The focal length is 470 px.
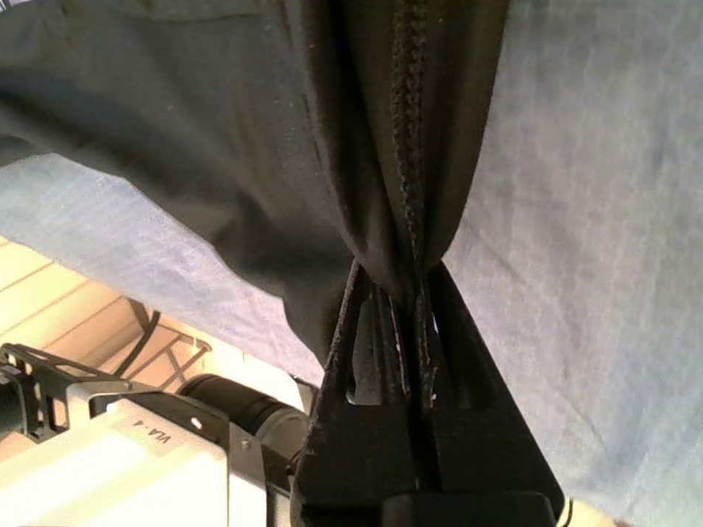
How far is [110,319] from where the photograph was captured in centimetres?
127.4

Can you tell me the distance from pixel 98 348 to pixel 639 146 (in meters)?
1.392

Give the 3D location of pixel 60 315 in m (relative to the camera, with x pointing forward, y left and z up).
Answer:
(1.152, 0.717, -0.129)

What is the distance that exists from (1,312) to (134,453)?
0.880 metres

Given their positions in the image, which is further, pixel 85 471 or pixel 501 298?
pixel 85 471

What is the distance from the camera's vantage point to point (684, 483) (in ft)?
0.521

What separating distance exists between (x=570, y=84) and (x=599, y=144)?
0.018 metres

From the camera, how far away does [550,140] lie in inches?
5.14

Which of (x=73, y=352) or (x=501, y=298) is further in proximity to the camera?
(x=73, y=352)

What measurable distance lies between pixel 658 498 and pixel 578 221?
11.4cm

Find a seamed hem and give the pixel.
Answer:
[408,132]

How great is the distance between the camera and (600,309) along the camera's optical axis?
0.477ft

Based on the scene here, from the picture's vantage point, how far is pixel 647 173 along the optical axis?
0.395 feet

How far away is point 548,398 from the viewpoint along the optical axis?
0.580 ft

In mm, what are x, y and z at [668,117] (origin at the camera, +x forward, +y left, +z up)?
(114, -78, 36)

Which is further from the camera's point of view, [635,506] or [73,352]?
[73,352]

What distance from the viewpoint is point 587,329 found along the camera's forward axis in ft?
0.496

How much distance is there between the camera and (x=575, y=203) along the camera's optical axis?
0.134m
